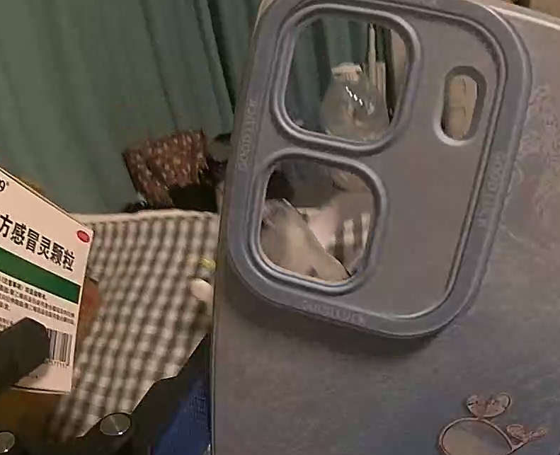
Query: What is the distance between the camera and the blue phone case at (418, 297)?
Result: Its depth is about 0.073 metres.
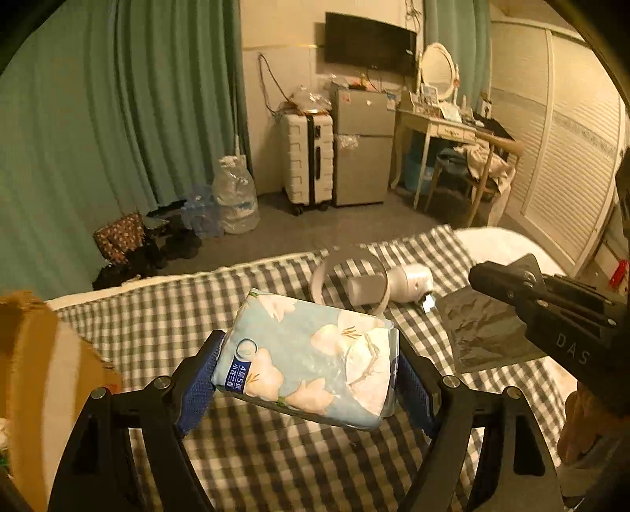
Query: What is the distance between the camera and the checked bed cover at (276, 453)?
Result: Its depth is about 0.149 metres.
